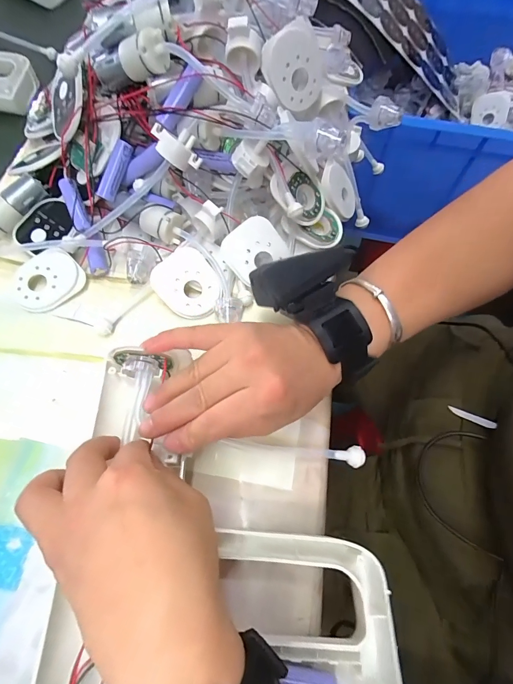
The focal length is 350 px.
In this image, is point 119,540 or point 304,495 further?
point 304,495

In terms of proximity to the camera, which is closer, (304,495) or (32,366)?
(304,495)

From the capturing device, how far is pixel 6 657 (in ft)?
0.649

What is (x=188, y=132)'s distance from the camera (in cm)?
26.7

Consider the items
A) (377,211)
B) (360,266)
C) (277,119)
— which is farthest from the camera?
(360,266)

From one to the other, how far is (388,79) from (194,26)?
1.617 ft

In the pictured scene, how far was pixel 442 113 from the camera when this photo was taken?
1.890 feet

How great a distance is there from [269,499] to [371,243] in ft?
1.895

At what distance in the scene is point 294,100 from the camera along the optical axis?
0.296 metres

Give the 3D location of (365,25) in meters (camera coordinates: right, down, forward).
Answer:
(0.154, -0.448, 0.494)

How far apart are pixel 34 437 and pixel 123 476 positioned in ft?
0.435

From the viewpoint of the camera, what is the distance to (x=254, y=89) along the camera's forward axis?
0.930 feet

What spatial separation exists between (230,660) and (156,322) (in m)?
0.220

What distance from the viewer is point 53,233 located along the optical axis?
1.014 ft

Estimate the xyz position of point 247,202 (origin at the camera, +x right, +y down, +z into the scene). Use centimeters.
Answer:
(-0.9, -13.1, 32.7)

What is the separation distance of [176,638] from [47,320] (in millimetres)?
247

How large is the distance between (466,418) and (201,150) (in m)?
0.319

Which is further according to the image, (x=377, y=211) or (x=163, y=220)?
(x=377, y=211)

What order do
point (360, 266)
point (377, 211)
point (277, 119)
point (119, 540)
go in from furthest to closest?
point (360, 266) → point (377, 211) → point (277, 119) → point (119, 540)

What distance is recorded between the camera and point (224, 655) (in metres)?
0.132

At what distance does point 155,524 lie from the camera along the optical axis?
15.2 cm

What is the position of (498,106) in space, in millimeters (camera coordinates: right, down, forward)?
(365, -355, 526)

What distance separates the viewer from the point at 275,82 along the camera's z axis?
28.3cm
